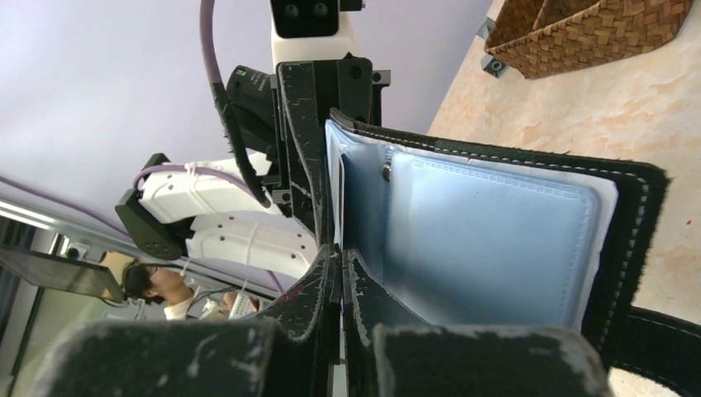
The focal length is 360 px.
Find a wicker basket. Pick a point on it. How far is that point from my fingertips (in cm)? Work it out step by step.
Where the fingertips would meet: at (341, 250), depth ≈ 14.9 cm
Wicker basket: at (553, 36), depth ≈ 36.4 cm
Ahead = object depth − fingertip depth = 36.4 − 14.9 = 21.5 cm
Right of the fingertips ≈ 21.2 cm
Down from the fingertips ≈ -18.9 cm
Straight-line distance = √(ahead² + right² + down²) = √(21.5² + 21.2² + (-18.9)²) = 35.6 cm
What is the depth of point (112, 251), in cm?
79.4
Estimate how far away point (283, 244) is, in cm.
50.6
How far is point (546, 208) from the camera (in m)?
0.093
